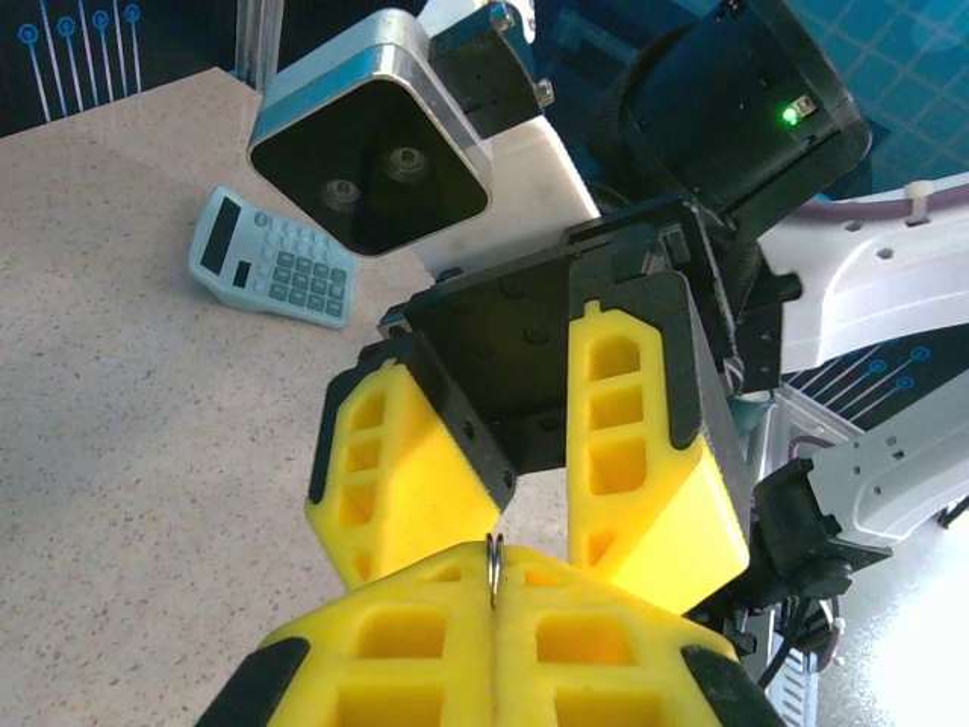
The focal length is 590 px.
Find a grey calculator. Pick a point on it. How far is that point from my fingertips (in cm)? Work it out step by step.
Where the fingertips would meet: at (492, 579), depth ≈ 9.3 cm
Grey calculator: at (267, 264), depth ≈ 53.6 cm
Forward = object depth − fingertip depth = 53.6 − 9.3 = 44.3 cm
Right of the fingertips ≈ -19.9 cm
Down from the fingertips ≈ -12.4 cm
Total distance = √(forward² + right² + down²) = √(44.3² + (-19.9)² + (-12.4)²) = 50.1 cm
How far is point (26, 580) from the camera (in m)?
0.347
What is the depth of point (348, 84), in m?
0.111
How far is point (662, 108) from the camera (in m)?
0.190
